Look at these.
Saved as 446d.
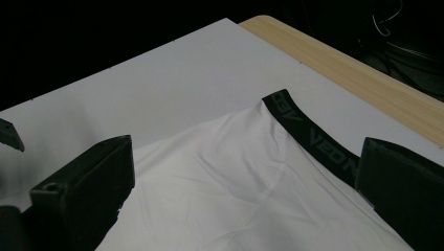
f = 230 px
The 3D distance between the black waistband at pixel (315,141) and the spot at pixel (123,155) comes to 22.6 centimeters.
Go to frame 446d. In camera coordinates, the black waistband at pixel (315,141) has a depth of 25.6 centimeters.
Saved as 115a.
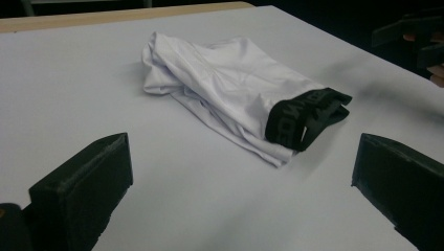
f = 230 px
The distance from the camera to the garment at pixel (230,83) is 28.9 centimeters.
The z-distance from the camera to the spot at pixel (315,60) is 43.0 centimeters.
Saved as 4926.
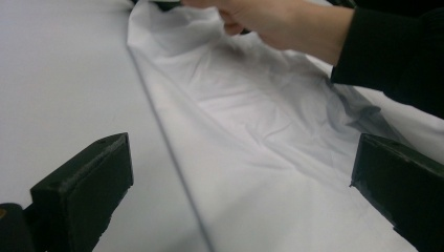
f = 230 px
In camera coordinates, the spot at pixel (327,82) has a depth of 28.7 centimeters.
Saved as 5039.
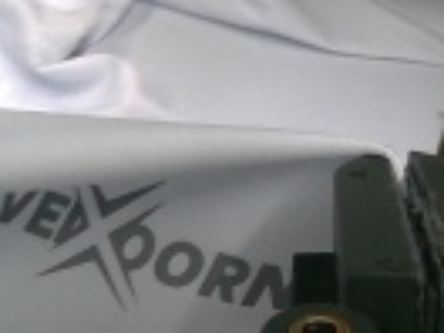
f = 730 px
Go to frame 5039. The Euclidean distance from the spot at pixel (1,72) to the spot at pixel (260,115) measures 7.9 centimeters.
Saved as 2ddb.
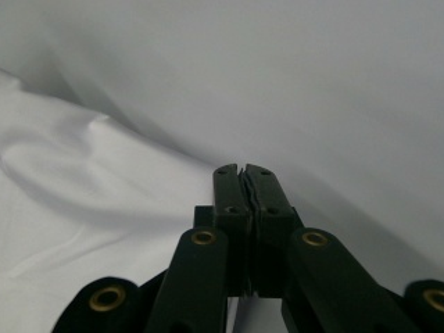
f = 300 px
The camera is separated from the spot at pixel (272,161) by 14.7 centimeters.
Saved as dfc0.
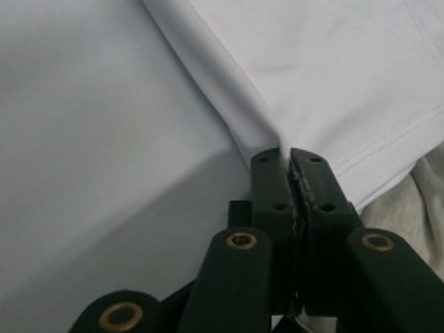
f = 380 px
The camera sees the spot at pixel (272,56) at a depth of 11.2 centimeters.
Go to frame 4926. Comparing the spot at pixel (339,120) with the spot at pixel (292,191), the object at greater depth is the spot at pixel (339,120).
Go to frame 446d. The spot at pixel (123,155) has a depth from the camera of 7.9 centimeters.
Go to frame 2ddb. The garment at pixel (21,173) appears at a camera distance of 16.5 centimeters.
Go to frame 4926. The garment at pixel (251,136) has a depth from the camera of 21.0 centimeters.
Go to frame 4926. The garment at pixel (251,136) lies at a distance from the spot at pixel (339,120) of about 11.1 centimeters.
